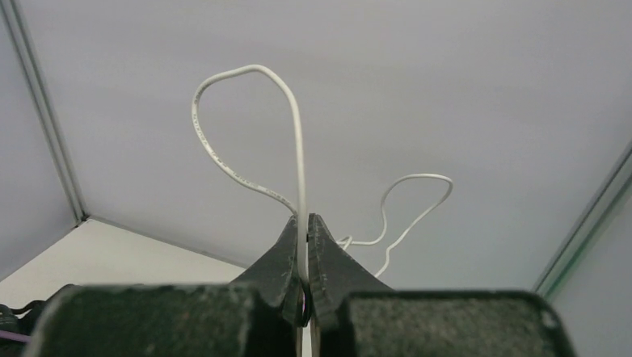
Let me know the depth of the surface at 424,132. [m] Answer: About 0.622 meters.
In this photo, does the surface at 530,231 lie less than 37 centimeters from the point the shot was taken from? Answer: no
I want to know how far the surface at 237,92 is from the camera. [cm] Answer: The surface at 237,92 sits about 68.9 centimeters away.
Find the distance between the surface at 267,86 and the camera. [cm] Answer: About 66.4 centimeters from the camera.
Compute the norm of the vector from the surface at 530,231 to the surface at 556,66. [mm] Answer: Straight line: 305 millimeters.
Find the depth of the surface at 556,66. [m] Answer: The surface at 556,66 sits about 0.519 meters away.
